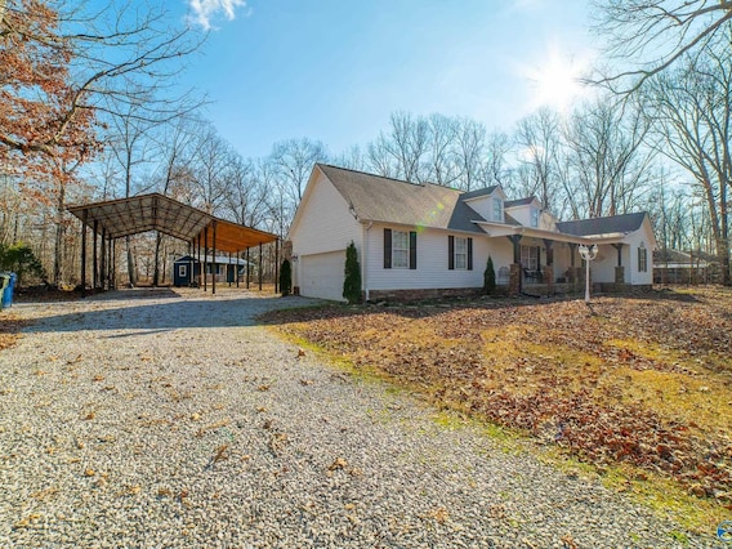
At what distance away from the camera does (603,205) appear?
104ft

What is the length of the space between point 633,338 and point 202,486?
8118 millimetres

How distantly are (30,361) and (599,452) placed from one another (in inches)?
294

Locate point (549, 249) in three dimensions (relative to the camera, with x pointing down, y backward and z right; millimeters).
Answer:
(-1237, -17679, 9119)

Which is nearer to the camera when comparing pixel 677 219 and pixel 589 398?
pixel 589 398

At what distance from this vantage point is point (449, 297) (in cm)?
1517

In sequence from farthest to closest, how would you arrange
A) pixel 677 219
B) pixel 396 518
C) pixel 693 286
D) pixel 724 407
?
pixel 677 219, pixel 693 286, pixel 724 407, pixel 396 518

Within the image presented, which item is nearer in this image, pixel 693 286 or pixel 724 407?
pixel 724 407

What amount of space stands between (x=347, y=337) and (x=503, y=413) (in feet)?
14.6

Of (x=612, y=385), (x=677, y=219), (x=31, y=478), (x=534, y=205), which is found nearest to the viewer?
(x=31, y=478)

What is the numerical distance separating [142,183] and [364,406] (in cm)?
3202

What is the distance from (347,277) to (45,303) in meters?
10.6

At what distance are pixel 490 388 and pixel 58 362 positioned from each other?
245 inches

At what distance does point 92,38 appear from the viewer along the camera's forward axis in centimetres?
504

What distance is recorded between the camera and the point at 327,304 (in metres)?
13.4

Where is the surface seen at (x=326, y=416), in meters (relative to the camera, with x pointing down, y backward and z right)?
(1.44, -3.71, -0.39)

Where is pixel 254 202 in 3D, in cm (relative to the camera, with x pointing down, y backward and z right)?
(-752, -3910, -1166)

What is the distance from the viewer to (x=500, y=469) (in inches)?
106

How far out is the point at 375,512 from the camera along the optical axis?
2.22 m

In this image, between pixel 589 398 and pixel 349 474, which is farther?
pixel 589 398

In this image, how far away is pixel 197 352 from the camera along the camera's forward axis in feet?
21.0

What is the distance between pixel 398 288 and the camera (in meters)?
13.9

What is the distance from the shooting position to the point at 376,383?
4.83 meters
